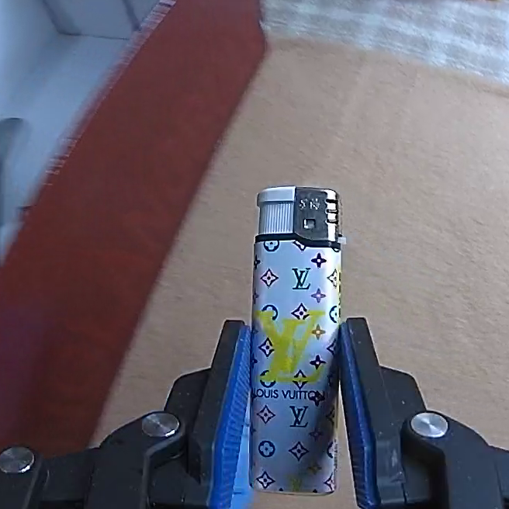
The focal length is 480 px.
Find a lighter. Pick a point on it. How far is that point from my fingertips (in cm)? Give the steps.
Where the fingertips would meet: at (296, 342), depth ≈ 12.9 cm
Lighter: at (297, 331), depth ≈ 11.4 cm
Ahead = object depth - fingertip depth = 11.4 - 12.9 = -1.5 cm
Right of the fingertips ≈ 0.0 cm
Down from the fingertips ≈ -0.7 cm
Distance = √(ahead² + right² + down²) = √((-1.5)² + 0.0² + (-0.7)²) = 1.7 cm
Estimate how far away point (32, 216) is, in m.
0.139
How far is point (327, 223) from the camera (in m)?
0.123
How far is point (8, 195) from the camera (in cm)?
26.9
